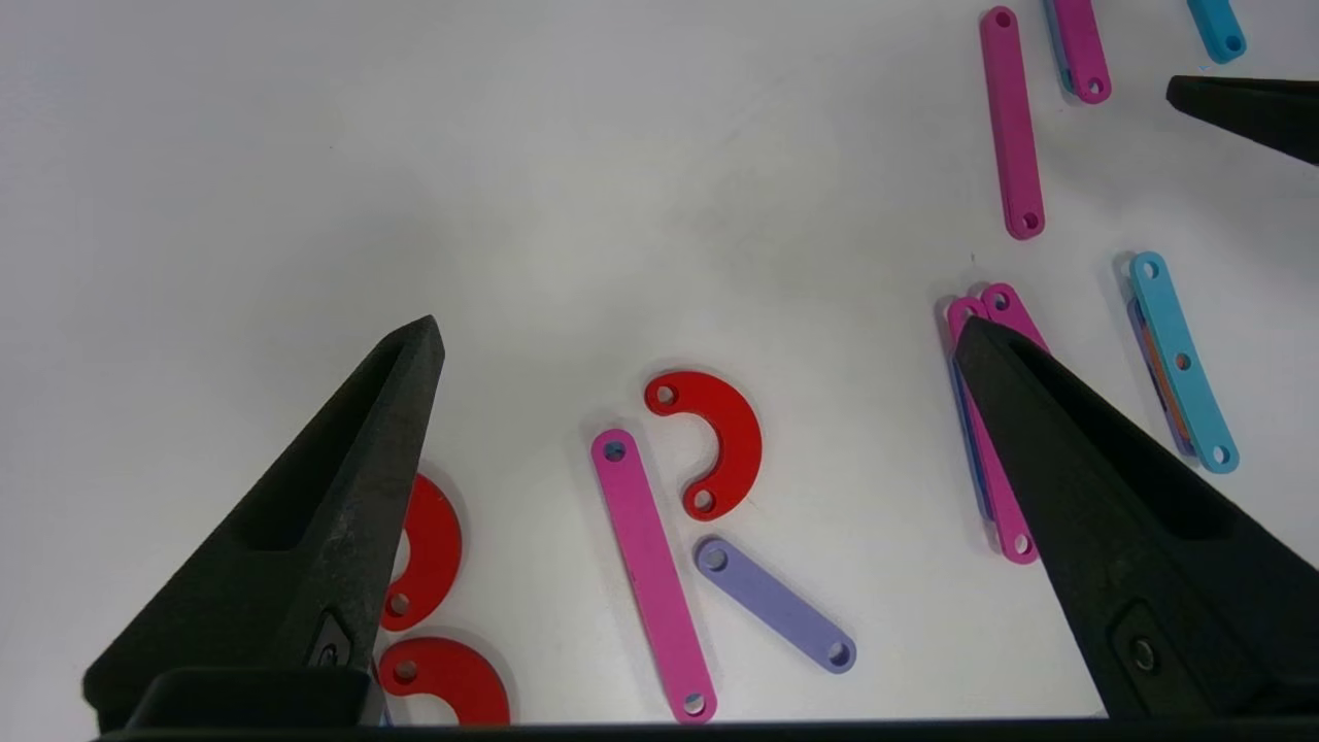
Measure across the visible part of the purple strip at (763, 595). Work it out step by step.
True size ≈ 9.1 cm
Opposite edges: (698, 543), (852, 666)
Size in the image = √((852 - 698)² + (666 - 543)²) = 197 px
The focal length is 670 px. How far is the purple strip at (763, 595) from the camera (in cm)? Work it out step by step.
Depth = focal length × true size / size in the image = 670 × 9.1 / 197 = 30.9 cm
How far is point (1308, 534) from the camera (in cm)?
35.0
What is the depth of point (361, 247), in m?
0.296
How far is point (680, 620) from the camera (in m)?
0.286
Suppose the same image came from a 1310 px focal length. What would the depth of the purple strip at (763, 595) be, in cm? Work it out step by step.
Depth = focal length × true size / size in the image = 1310 × 9.1 / 197 = 60.5 cm
